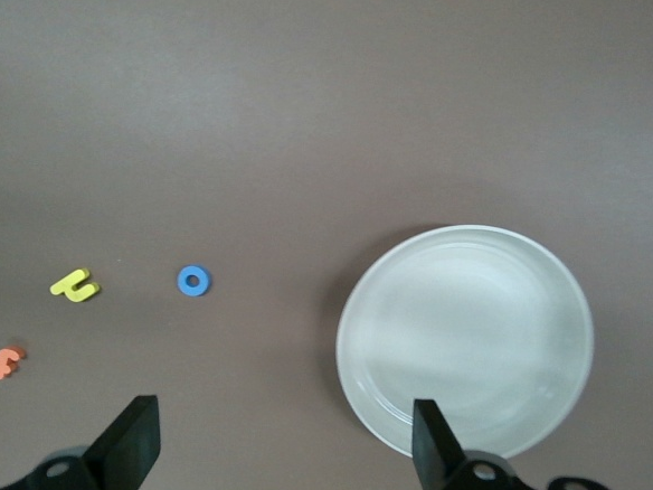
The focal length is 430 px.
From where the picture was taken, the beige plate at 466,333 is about 36.0 cm away.
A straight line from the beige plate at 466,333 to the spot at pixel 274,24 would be 29.0 cm long.
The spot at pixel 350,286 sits 35.9 cm from the camera.
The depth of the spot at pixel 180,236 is 35.4 cm.
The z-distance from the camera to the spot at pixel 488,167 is 34.5 cm.
